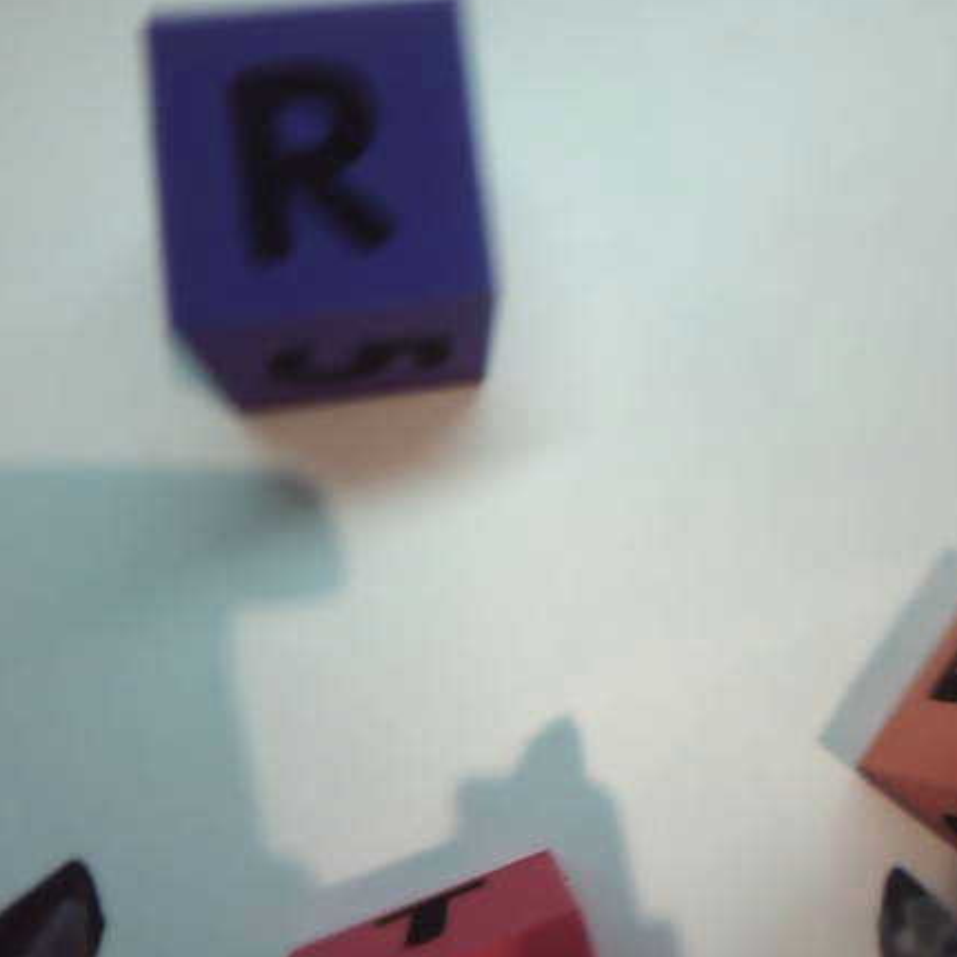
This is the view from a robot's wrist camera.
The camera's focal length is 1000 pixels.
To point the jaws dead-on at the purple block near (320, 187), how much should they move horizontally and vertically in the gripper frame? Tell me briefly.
Go 3.2 cm to the left and 4.6 cm up.
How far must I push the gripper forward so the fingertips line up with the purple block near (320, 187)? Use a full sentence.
Ignoring sideways offset, the purple block near (320, 187) is ahead of the fingertips along the gripper's pointing direction by 9.3 cm.
